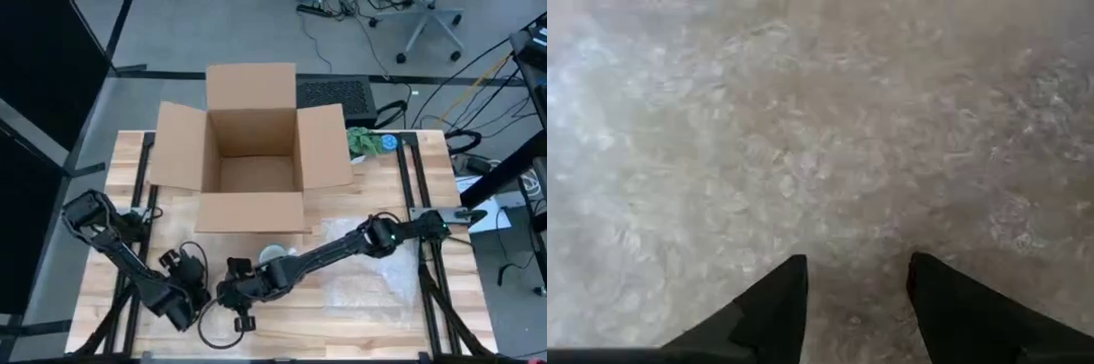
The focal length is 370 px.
What's the move from fingertips to the bubble wrap sheet located at (x=803, y=147), per gripper axis? -> 19 millimetres to the left, 32 millimetres up, 26 millimetres forward
